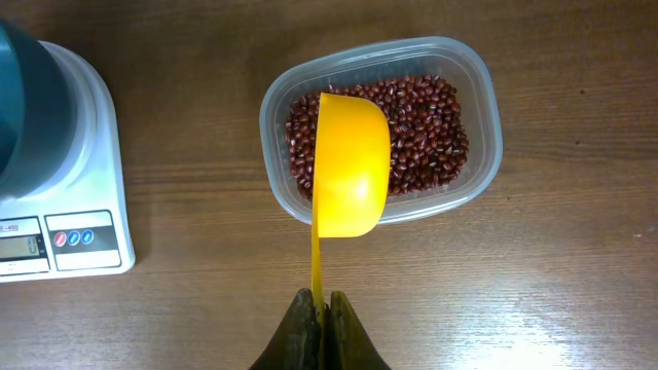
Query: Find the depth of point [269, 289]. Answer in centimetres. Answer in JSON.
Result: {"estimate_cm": 31.3}
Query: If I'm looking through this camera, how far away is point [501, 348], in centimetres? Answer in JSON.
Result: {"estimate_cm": 29.4}
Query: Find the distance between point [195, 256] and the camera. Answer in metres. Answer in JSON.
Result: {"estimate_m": 0.319}
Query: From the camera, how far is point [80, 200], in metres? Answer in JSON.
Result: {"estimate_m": 0.306}
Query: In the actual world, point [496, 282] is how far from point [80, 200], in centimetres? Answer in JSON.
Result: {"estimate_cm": 38.4}
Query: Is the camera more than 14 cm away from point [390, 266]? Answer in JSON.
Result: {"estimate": true}
